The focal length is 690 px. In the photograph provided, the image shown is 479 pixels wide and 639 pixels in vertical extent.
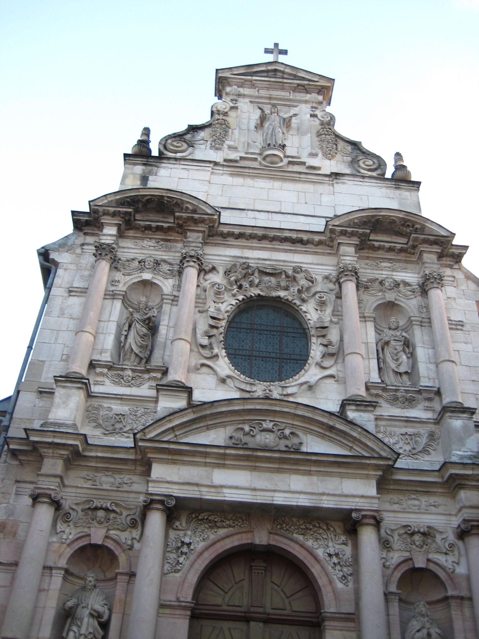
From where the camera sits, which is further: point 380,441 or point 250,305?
point 250,305

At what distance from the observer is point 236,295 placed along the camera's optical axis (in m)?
12.8

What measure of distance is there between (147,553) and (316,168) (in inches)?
357

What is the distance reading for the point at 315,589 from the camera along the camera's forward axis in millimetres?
10023

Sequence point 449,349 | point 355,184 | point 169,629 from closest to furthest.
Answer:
point 169,629
point 449,349
point 355,184

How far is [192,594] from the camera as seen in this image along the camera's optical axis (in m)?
9.71

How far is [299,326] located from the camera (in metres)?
12.9

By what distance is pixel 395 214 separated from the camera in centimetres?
1367

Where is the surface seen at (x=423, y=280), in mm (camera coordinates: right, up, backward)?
(3485, 736, -13117)

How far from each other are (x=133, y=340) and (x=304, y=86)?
8.13 m

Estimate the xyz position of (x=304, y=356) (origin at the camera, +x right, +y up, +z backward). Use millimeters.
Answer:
(1176, -671, -12461)

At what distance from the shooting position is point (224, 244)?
13523 mm

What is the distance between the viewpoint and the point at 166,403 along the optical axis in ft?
35.9

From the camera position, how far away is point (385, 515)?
33.8ft

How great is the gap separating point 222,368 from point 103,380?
2.00m

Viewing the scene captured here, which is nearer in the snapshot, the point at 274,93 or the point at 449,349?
the point at 449,349

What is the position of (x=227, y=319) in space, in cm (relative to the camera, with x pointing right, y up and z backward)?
(-22, 1, -1253)

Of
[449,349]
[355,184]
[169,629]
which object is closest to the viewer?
[169,629]

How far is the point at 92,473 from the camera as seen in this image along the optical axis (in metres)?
10.4

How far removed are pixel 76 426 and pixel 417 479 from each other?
5.21 m

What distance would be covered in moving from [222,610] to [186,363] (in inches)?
152

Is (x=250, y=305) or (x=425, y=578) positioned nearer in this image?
(x=425, y=578)

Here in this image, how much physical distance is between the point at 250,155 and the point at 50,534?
8.97m
